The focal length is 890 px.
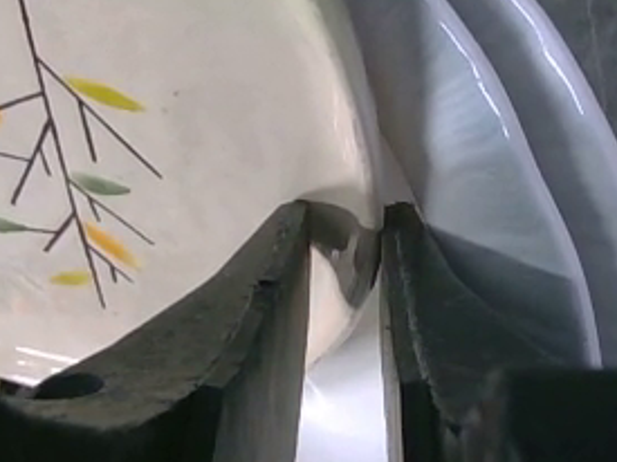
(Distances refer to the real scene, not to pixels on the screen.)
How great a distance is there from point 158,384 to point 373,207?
0.070 m

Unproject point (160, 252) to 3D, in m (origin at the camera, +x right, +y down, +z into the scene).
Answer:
(-0.029, 0.004, 0.182)

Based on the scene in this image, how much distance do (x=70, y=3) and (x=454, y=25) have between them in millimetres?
62

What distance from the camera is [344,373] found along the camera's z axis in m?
0.175

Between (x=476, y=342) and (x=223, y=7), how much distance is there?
6.9cm

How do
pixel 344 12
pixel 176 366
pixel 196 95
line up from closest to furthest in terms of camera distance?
pixel 176 366 → pixel 344 12 → pixel 196 95

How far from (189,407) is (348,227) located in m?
0.075

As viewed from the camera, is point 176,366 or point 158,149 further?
point 158,149

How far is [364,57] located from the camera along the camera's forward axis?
0.141 m

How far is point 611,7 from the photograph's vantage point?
0.460ft

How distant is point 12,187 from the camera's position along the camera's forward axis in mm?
185

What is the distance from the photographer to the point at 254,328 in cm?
9.6

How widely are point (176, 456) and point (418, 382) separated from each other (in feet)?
0.068

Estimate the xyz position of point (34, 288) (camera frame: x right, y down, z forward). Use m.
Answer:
(-0.062, 0.012, 0.210)

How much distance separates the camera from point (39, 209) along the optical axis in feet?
0.614

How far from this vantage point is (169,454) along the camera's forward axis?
0.069 meters

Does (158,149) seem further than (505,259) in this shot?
Yes

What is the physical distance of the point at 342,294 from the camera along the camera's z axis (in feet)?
0.509

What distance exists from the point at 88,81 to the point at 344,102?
0.050m

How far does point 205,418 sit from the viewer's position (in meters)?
0.077

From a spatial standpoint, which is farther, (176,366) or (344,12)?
(344,12)

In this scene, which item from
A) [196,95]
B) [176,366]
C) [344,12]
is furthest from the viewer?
[196,95]

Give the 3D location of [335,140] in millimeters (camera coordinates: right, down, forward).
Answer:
(4, -14, 136)
